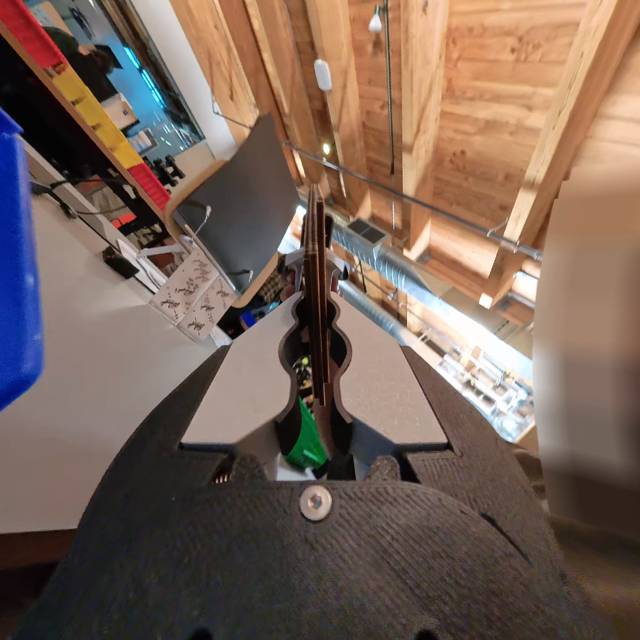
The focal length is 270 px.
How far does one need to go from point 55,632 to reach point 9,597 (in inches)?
6.79

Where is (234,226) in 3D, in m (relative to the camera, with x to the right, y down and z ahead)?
(-0.220, -0.241, 0.690)

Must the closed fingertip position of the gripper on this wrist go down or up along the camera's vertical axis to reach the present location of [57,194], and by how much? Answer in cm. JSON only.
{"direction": "up", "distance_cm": 22.0}

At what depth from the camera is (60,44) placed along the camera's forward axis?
2140 mm

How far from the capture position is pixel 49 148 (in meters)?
1.689

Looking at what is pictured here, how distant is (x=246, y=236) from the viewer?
0.733 metres

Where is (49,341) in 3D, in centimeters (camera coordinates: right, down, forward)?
(-24.9, 2.0, 24.7)

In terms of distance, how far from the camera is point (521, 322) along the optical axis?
3.201 m

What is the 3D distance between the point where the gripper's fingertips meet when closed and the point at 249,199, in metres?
0.671

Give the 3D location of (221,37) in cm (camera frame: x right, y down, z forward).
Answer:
(-176.7, -505.8, 480.2)

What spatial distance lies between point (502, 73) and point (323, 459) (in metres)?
2.988

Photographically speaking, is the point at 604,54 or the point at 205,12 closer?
the point at 604,54

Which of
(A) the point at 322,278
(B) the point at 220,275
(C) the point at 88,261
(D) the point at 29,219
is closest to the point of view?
(A) the point at 322,278

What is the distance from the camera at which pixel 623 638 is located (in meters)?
0.169

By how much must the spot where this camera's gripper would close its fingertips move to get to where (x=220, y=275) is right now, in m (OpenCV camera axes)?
(-0.256, -0.101, 0.539)

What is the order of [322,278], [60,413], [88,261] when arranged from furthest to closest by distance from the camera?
[88,261] → [60,413] → [322,278]

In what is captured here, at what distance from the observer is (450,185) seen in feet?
10.067

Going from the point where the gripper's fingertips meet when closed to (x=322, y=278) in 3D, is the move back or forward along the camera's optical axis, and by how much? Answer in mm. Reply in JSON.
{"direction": "back", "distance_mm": 36}

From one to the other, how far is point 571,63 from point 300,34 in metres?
3.483

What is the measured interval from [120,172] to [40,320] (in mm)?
1849

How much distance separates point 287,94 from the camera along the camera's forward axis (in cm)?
399.6

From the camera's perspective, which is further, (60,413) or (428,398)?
(60,413)

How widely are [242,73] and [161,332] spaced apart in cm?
599.5

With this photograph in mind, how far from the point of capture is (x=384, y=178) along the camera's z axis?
3.892m

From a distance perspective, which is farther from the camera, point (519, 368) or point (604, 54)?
point (519, 368)

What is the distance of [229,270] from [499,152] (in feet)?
9.429

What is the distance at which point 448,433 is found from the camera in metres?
0.067
